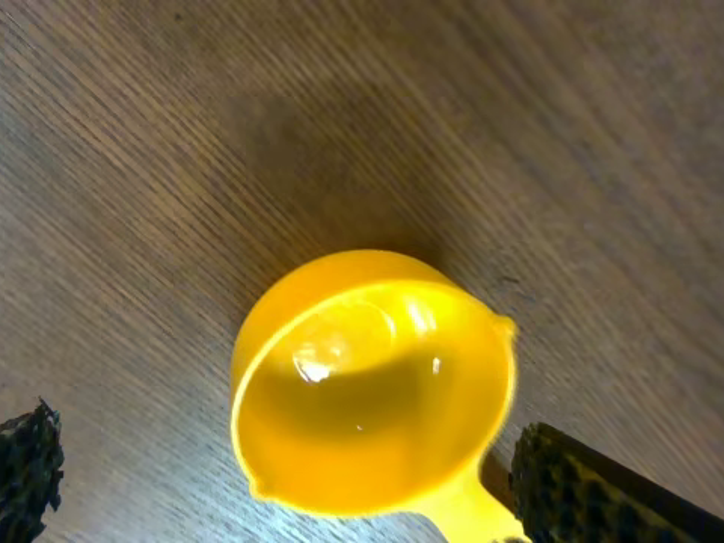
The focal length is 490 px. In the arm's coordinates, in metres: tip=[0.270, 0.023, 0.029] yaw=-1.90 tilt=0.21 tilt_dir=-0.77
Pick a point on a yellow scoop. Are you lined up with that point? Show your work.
Yellow scoop: at (373, 364)
Where the gripper would land: (278, 358)
Gap right in the picture: about 0.026 m
Gap up in the picture: about -0.002 m
Picture right, in the arm's axes = (cos(yaw), sin(yaw)) = (cos(-1.90), sin(-1.90)) = (-0.323, -0.946)
Picture up, in the arm's axes = (-sin(yaw), cos(yaw)) = (0.946, -0.323)
Move = gap right * picture right + gap up * picture up = 0.026 * (-0.323, -0.946) + (-0.002) * (0.946, -0.323) = (-0.010, -0.024) m
New position = tip + move = (0.270, 0.023) + (-0.010, -0.024) = (0.260, -0.001) m
Distance to move = sqrt((-0.010)^2 + (-0.024)^2) = 0.026 m
Lined up (within 0.02 m)? 0.026 >= 0.02, so no
